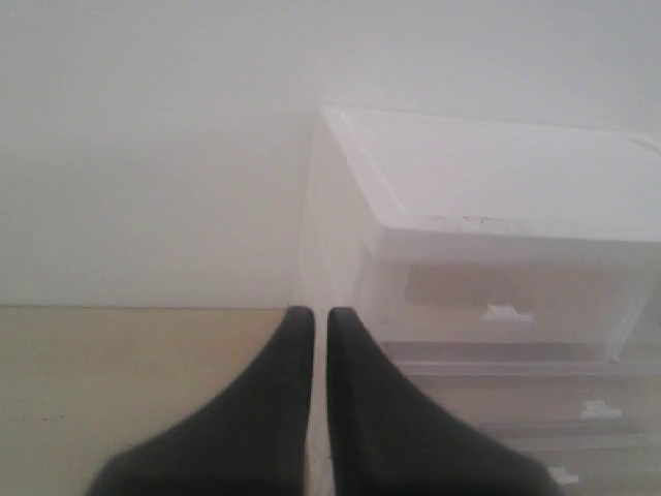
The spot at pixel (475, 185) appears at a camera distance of 34 cm.
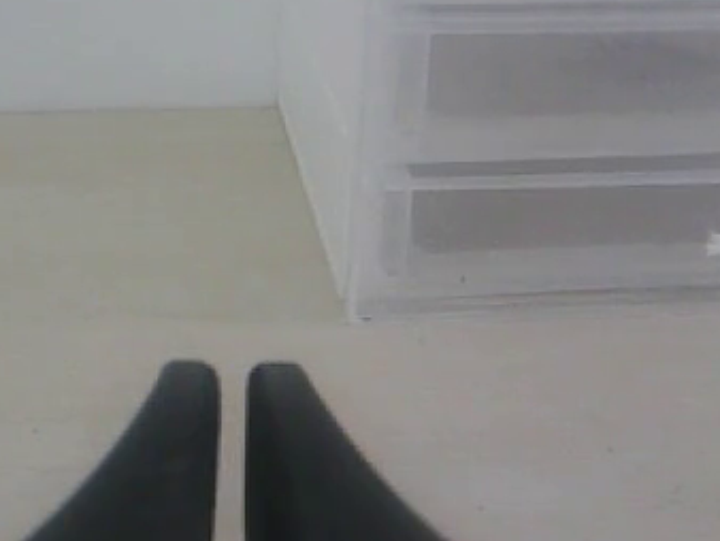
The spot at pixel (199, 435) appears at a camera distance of 10 cm.
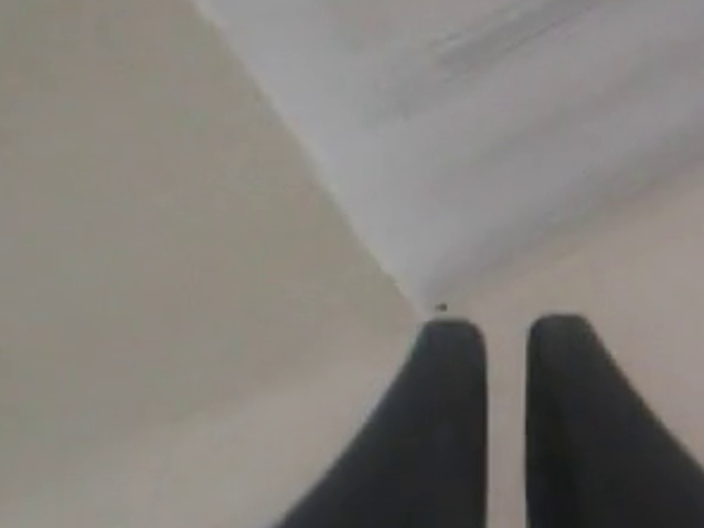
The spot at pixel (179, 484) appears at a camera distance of 42 cm.
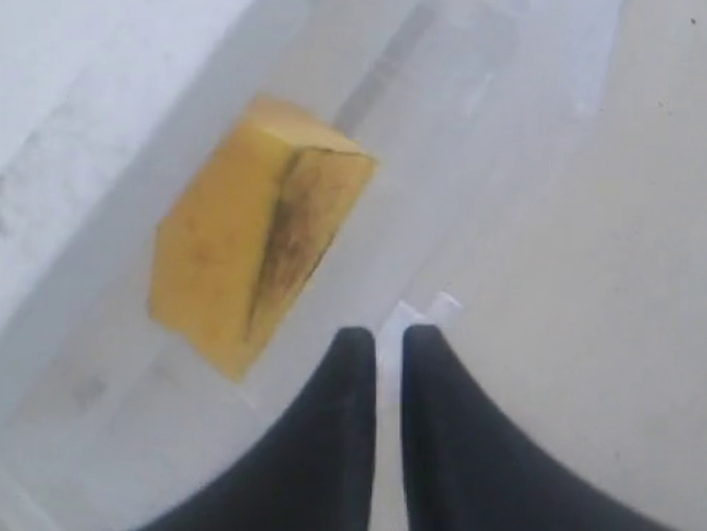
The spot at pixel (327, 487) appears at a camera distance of 8 cm.
